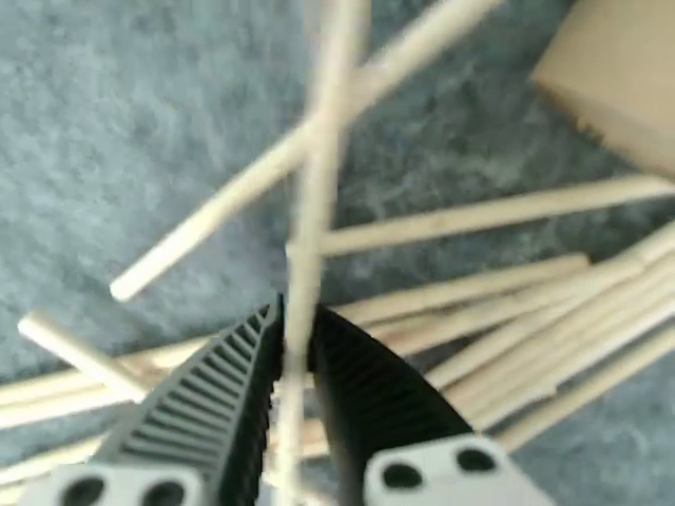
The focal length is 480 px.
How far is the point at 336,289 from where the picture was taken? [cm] Approximately 13.1 cm.
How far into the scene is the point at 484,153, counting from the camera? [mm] I'd estimate 115 mm.
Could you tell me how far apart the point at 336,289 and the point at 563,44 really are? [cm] Just about 7.8 cm.
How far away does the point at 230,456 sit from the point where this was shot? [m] The depth is 0.081 m.
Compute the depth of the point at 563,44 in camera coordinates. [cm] 10.2 cm.
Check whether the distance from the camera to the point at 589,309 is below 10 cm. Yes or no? No.
